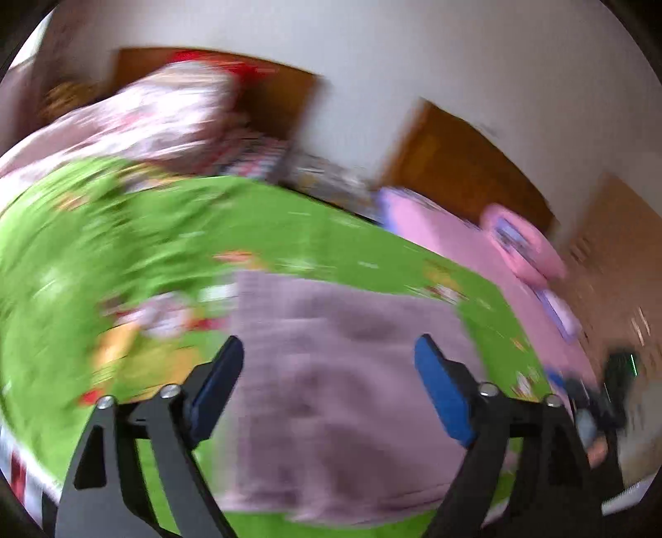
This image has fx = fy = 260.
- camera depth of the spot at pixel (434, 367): 8.9 cm
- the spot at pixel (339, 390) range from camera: 18.3 cm
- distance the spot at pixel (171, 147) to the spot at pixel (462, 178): 157.1 cm
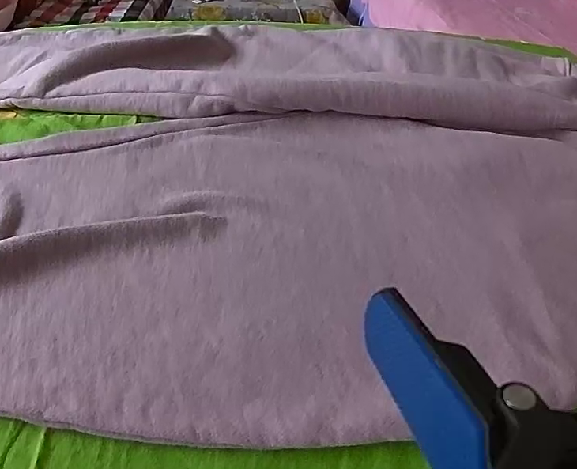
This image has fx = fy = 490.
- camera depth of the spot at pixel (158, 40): 41.5 cm
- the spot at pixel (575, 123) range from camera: 35.9 cm
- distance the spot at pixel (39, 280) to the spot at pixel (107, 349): 5.7 cm
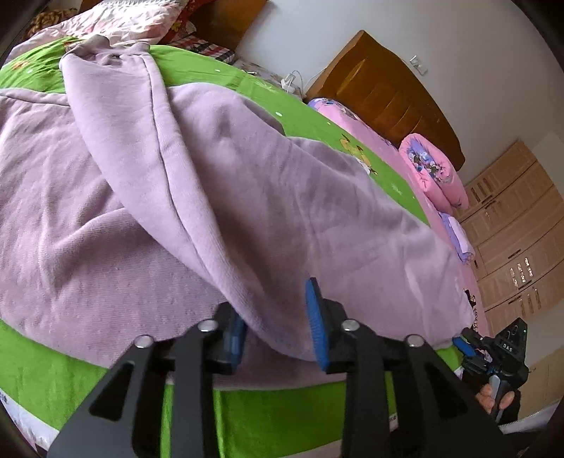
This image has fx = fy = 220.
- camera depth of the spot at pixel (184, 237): 10.7 cm
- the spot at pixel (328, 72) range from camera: 113.3 cm
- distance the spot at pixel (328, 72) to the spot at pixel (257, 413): 159.2 cm
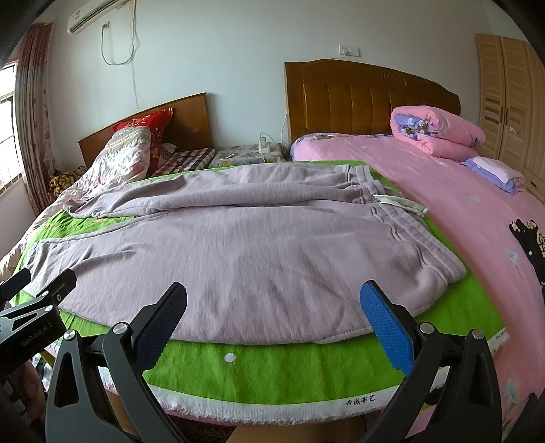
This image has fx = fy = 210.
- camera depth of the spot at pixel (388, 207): 29.5 cm
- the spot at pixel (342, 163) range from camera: 54.6 cm
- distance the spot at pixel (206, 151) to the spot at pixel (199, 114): 32.1 cm
